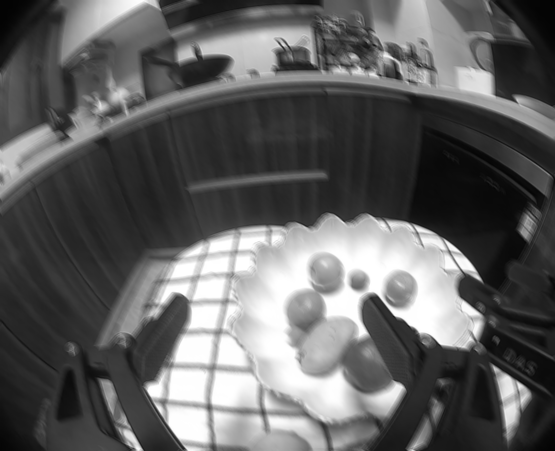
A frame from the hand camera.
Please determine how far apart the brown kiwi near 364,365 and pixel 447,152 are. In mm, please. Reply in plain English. The brown kiwi near 364,365 and pixel 447,152 are 728 mm apart.
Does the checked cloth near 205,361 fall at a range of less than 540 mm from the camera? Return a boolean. true
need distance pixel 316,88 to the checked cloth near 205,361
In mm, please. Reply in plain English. A string stretched from pixel 316,88 to the checked cloth near 205,361 would measure 809 mm.
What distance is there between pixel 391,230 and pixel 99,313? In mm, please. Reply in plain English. The estimated distance from pixel 99,313 to pixel 391,230 is 1052 mm.
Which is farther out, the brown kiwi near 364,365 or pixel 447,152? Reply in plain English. Of the brown kiwi near 364,365 and pixel 447,152, the camera is farther from pixel 447,152.
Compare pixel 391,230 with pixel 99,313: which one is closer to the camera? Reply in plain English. When pixel 391,230 and pixel 99,313 are compared by distance to the camera, the closer is pixel 391,230.
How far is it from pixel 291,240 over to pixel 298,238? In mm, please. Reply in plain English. The distance from pixel 291,240 to pixel 298,238 is 11 mm.
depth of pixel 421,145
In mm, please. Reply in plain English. Measured from the camera, pixel 421,145 is 654 mm away.
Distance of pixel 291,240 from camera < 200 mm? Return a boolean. false
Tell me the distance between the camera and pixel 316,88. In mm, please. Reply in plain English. Judging by eye, pixel 316,88 is 610 mm from the camera.
